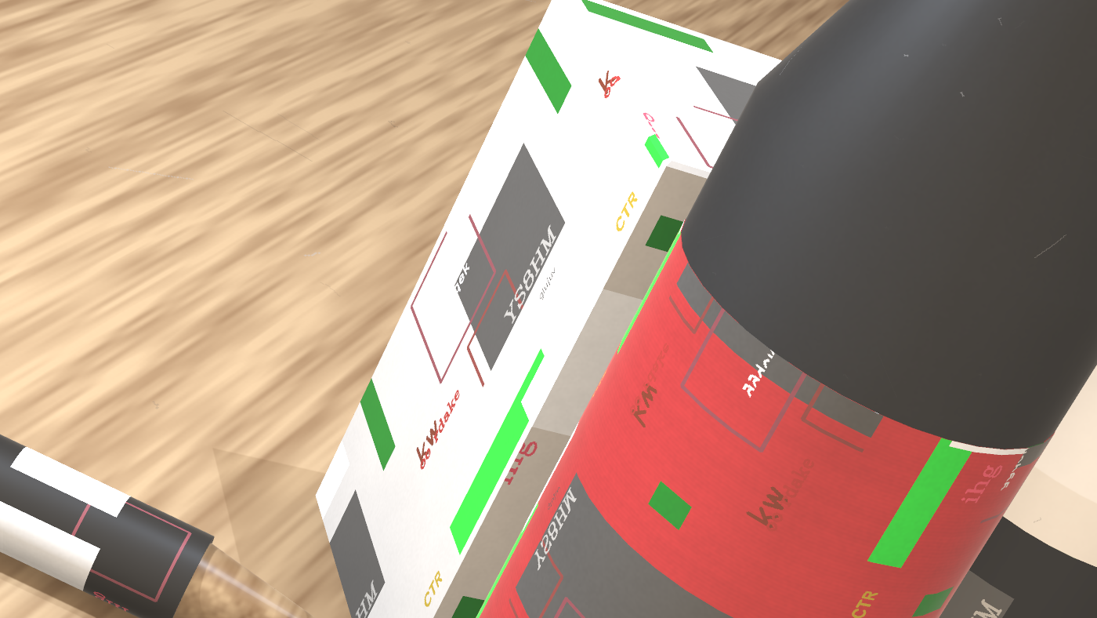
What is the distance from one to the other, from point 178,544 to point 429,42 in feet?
1.091

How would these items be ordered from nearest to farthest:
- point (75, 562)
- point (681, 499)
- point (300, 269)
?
point (681, 499) < point (75, 562) < point (300, 269)

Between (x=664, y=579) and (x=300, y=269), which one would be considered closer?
(x=664, y=579)

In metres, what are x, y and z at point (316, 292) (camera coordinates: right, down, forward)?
(-0.052, -0.004, 0.534)

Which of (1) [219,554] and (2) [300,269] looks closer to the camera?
(1) [219,554]

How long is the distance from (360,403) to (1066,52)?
187 mm

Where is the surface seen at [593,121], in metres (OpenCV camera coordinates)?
(0.007, -0.031, 0.387)

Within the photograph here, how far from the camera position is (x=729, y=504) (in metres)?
0.320

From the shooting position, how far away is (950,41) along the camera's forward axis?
302mm

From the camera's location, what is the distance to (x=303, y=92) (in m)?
0.630

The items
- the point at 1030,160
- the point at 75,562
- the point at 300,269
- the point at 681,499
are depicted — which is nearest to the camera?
the point at 1030,160

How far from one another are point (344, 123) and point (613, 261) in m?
0.266

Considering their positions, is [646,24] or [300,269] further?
[300,269]

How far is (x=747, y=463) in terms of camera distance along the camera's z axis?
0.318m

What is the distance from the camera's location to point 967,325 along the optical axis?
1.000 ft

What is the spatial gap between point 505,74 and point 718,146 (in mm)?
339

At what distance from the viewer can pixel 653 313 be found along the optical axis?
1.092 feet

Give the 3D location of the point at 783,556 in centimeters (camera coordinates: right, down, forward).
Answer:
(3.2, 3.3, 32.0)

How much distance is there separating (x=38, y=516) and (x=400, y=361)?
3.02 inches

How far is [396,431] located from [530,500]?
0.161 ft

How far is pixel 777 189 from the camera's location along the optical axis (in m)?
0.312

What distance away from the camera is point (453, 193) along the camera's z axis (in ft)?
2.020

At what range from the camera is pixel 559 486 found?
34.6 cm
